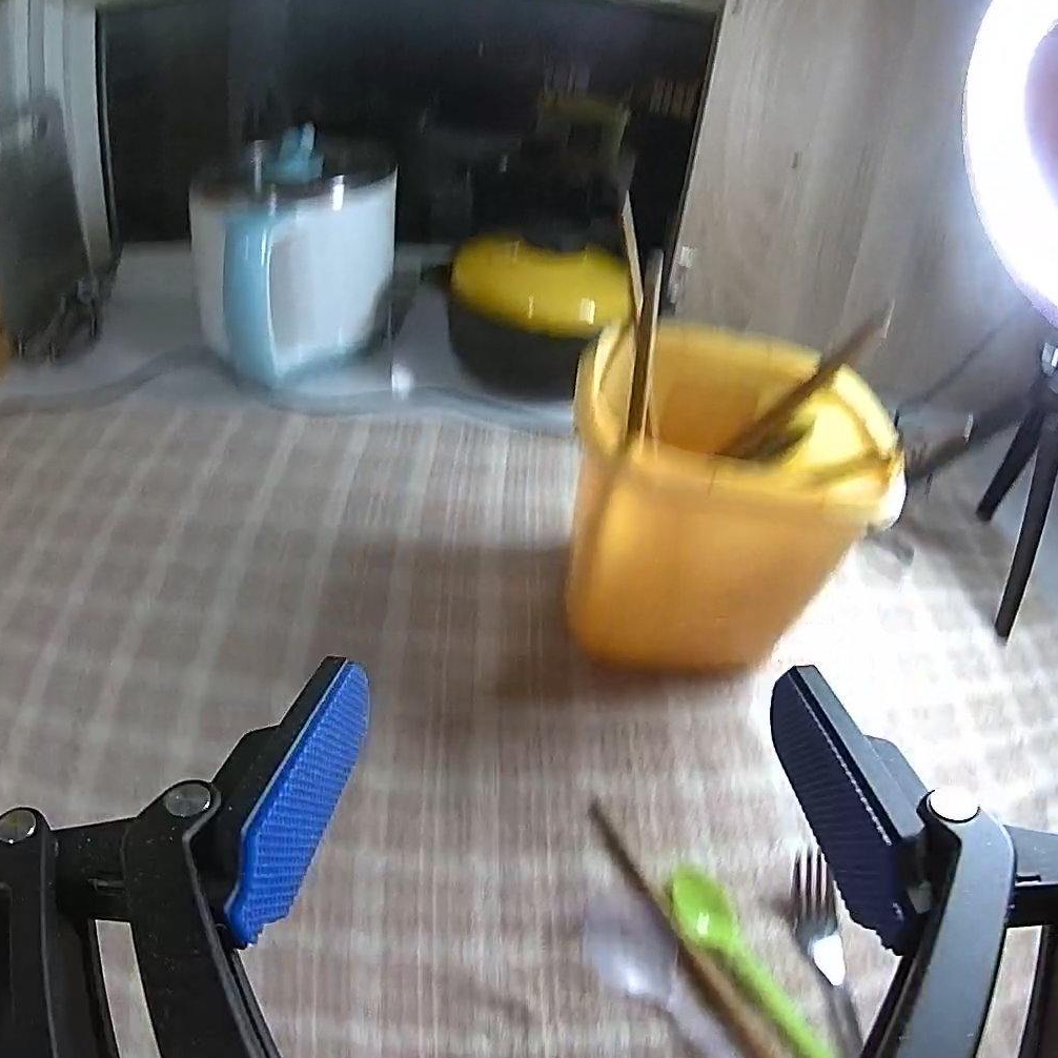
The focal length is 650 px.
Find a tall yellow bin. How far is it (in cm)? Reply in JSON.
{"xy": [697, 555], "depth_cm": 25.9}
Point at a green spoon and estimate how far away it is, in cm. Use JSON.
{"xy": [704, 912], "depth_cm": 23.1}
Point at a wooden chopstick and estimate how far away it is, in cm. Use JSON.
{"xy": [738, 1016], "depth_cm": 19.8}
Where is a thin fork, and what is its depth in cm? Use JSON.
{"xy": [814, 893], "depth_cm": 24.4}
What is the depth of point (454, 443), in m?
0.437
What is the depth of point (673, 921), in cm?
23.0
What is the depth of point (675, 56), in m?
0.495
